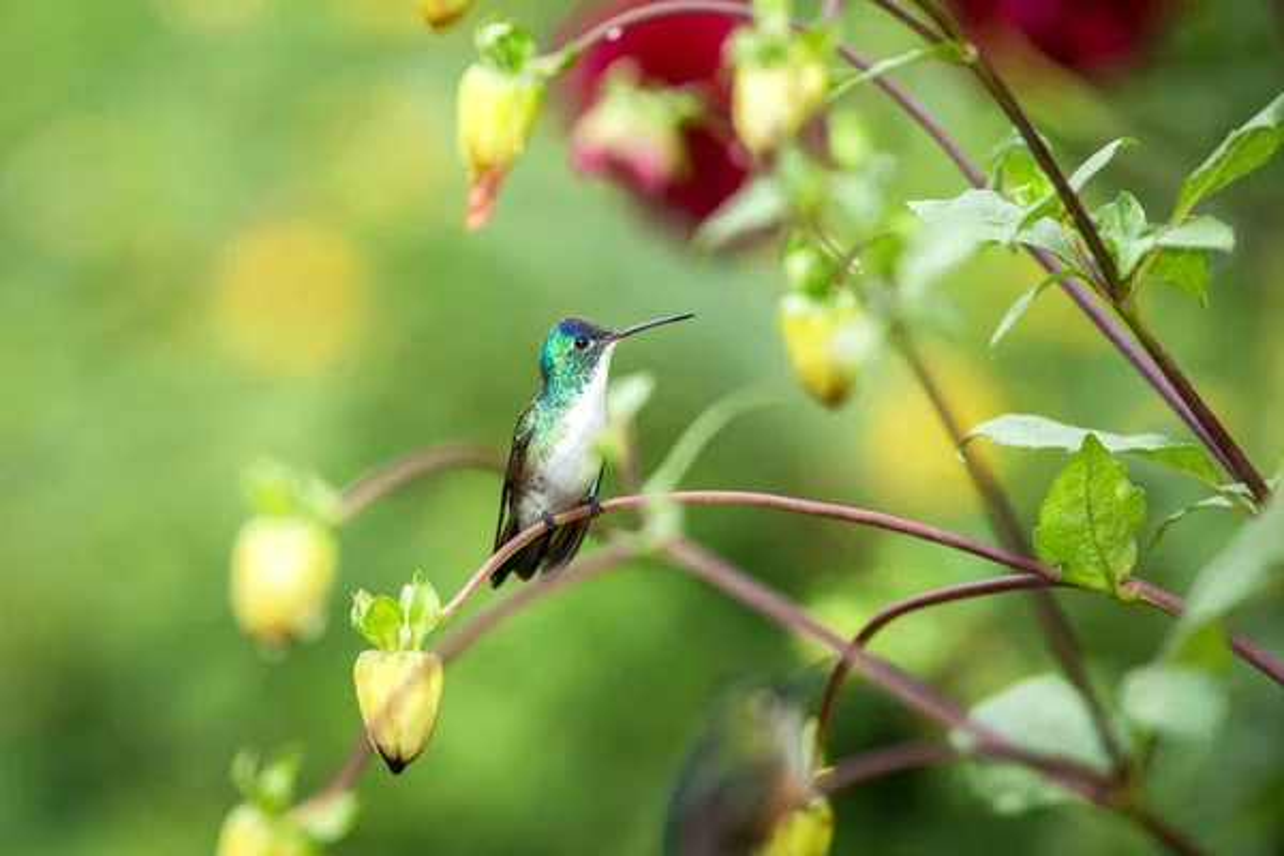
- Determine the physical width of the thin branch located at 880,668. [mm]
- approximately 6 millimeters
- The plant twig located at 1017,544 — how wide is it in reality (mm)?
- approximately 6 millimeters
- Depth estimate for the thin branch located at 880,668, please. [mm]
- approximately 876 millimeters
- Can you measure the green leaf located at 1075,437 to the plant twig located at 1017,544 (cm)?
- approximately 13.5 centimeters
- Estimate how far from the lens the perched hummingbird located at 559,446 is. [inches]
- approximately 33.7 inches
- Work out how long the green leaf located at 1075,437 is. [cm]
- approximately 6.3 centimeters
